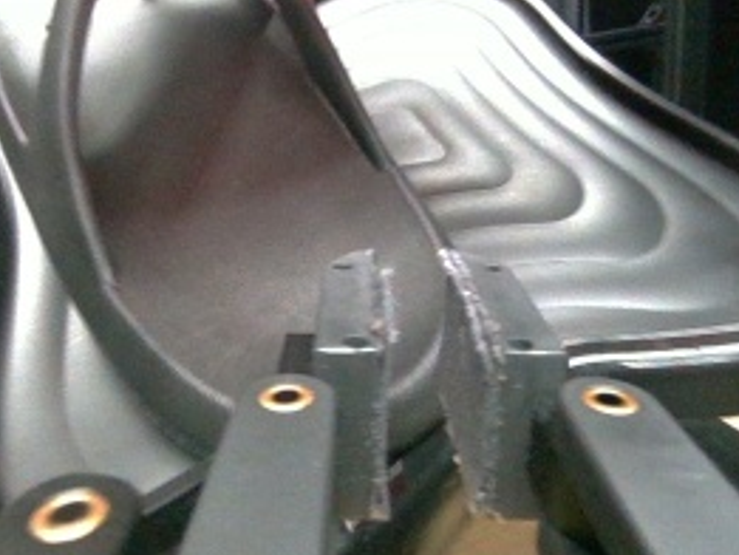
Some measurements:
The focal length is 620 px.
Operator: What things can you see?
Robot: gripper jaws, a dark curved object with a raised rim, a shiny grey contoured surface
Operator: What depth would a depth sensor at the camera report for the point near column 219, row 185?
Robot: 17.8 cm.
Operator: How far is the surface at column 720, row 15 from the point near column 219, row 185?
Robot: 147.7 cm.
Operator: How distant is the surface at column 111, row 372 from the surface at column 542, row 46?
Robot: 24.6 cm.
Operator: distance from camera to the surface at column 649, row 233?
Robot: 21.7 cm.
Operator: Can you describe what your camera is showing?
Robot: My two gripper jaws are in front of a dark, curved object with a raised rim, with a shiny grey surface of rippled contours behind it.
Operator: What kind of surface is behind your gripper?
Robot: a shiny grey surface with stepped, wavy contours
